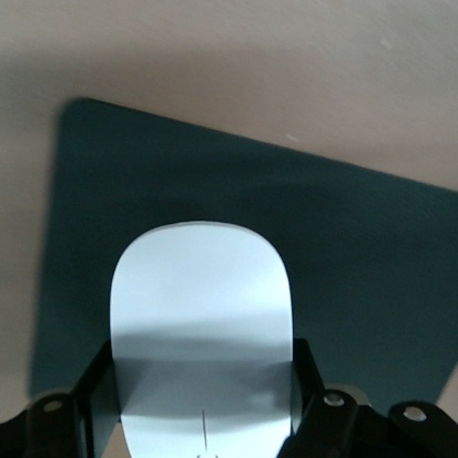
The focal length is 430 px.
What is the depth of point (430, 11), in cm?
15.9
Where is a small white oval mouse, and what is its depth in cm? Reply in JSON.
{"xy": [202, 308], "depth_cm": 13.5}
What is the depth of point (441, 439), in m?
0.095
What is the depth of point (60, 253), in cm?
19.0
